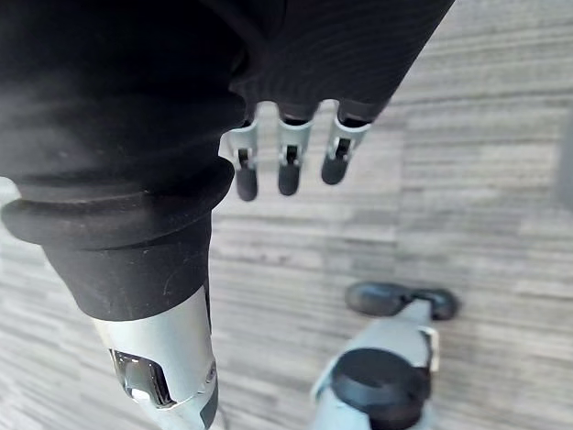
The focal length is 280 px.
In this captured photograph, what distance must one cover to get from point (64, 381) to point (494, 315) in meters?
1.301

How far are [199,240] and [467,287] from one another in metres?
0.578

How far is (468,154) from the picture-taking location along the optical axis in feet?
1.670

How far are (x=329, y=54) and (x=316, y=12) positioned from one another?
14 millimetres

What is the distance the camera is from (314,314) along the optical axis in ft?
1.986

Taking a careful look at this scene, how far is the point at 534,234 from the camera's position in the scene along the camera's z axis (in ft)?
1.566

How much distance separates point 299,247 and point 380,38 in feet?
1.862

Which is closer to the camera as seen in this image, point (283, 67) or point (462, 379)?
point (283, 67)

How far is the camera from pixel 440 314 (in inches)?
20.21

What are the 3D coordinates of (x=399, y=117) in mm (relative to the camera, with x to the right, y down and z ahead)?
(217, -187, 549)

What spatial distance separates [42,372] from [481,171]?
1.503 metres

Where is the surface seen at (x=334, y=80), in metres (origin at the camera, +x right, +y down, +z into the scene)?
(0.013, -0.036, 0.076)

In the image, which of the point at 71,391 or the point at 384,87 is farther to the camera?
the point at 71,391

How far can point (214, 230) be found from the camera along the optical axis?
0.700 metres

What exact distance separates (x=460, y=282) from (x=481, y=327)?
0.286ft

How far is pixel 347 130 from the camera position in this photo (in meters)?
0.144

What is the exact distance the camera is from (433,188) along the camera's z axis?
52.8cm

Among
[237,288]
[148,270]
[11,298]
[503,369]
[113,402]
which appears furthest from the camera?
[11,298]

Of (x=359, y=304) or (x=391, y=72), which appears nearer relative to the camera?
(x=391, y=72)

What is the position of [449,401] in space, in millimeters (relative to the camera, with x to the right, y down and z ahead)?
(309, 353, 518)

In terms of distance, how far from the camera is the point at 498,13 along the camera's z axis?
495 millimetres

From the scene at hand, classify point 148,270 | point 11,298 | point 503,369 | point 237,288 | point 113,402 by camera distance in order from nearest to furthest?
point 148,270 → point 503,369 → point 237,288 → point 113,402 → point 11,298

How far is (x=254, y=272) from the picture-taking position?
65.9 cm
